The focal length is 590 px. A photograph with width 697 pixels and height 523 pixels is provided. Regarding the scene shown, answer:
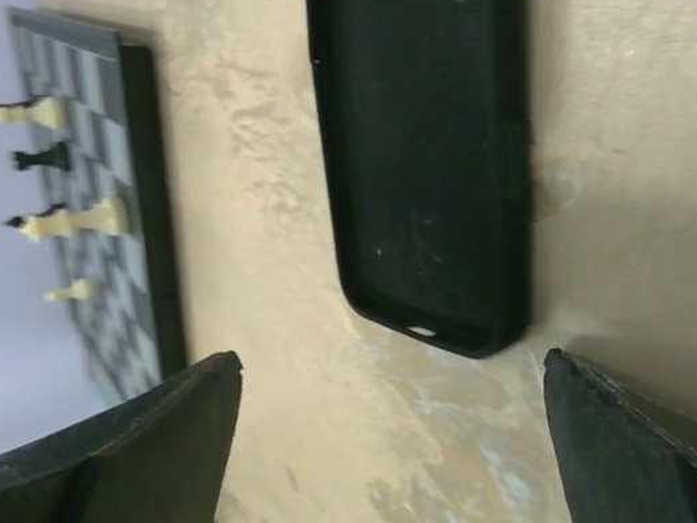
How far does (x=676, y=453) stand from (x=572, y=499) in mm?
44

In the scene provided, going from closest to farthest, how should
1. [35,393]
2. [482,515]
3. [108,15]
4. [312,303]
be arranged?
[482,515] < [312,303] < [108,15] < [35,393]

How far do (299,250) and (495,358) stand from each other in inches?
4.27

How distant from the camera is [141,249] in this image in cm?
37.4

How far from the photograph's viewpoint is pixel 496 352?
0.511 ft

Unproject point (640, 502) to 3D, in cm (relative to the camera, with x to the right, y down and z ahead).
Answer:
(4.5, 3.7, 8.4)

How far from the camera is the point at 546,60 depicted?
131 mm

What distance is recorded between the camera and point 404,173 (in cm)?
17.5

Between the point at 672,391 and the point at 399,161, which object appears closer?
the point at 672,391

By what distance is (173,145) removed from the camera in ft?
1.126

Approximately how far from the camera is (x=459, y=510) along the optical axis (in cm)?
19.4

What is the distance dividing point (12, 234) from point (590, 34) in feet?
2.170

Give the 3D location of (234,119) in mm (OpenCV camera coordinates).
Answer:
(-50, -63, 271)

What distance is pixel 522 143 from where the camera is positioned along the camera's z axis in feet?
0.457

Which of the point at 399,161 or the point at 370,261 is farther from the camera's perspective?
the point at 370,261

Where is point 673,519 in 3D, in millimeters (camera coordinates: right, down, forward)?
(44, 35, 74)

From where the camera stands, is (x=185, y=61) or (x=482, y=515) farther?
(x=185, y=61)

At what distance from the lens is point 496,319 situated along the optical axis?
0.155 m

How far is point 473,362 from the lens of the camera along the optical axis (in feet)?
0.566

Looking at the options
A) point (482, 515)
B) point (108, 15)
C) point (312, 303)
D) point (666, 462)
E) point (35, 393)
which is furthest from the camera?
point (35, 393)

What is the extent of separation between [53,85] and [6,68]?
0.172 m

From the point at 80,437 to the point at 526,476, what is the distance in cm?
12.3

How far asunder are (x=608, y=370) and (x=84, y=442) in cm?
11.1
